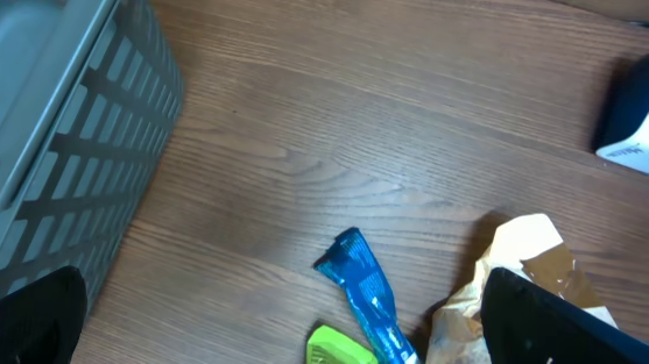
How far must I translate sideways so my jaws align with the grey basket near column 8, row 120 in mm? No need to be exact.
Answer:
left: 103
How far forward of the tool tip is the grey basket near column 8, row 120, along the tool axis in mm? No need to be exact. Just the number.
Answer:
65
